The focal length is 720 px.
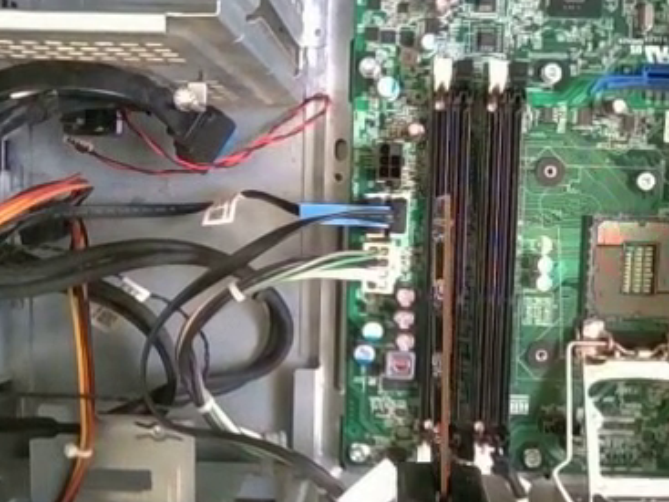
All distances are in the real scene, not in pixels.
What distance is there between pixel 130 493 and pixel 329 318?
0.100m

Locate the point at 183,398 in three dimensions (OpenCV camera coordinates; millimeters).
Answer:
(-55, 54, 269)

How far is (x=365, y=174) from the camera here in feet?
0.944

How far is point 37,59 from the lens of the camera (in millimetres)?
212

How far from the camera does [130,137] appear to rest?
0.998 feet

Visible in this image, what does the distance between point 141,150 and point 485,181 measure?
5.58 inches

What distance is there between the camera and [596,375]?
0.916 ft

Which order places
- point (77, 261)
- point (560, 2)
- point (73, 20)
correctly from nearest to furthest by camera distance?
point (73, 20)
point (77, 261)
point (560, 2)

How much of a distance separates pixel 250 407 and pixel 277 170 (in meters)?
0.102

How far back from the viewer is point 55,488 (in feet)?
0.850

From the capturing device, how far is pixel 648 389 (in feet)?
0.938

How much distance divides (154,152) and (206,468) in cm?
13.2

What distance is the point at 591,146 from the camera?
0.281 metres

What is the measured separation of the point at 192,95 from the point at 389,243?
9.3cm

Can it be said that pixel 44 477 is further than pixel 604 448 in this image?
No

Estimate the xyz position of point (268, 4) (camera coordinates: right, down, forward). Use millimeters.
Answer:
(-19, -70, 209)

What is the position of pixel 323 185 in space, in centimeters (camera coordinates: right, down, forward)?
(-0.4, -2.7, 30.0)

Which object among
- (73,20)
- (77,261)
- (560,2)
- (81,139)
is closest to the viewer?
(73,20)

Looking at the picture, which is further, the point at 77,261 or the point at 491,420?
the point at 491,420

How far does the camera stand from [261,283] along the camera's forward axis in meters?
0.243

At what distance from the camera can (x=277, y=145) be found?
0.301 m

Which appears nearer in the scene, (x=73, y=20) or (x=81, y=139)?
(x=73, y=20)

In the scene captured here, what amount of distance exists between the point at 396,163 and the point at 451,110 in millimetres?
29
